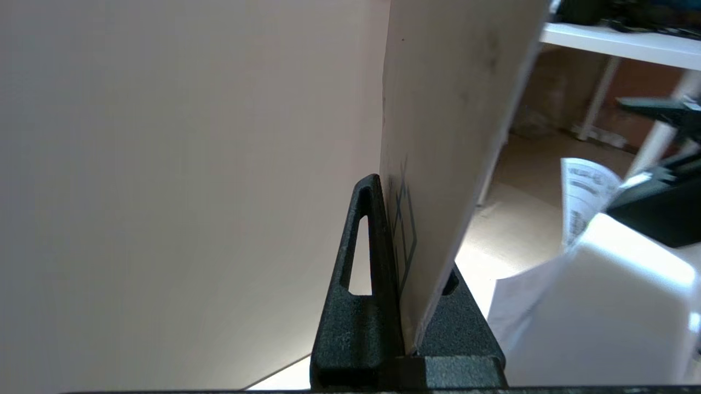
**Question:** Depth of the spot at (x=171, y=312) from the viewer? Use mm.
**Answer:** 646 mm, roughly.

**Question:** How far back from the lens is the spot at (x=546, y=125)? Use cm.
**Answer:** That's 214.5 cm.

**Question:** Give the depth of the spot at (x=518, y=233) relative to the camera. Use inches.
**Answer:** Approximately 56.3 in.

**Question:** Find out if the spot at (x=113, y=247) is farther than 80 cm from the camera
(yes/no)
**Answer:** no

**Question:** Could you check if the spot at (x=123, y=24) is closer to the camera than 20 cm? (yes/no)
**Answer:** no

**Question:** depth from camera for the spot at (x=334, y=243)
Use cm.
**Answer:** Maybe 78.2 cm.

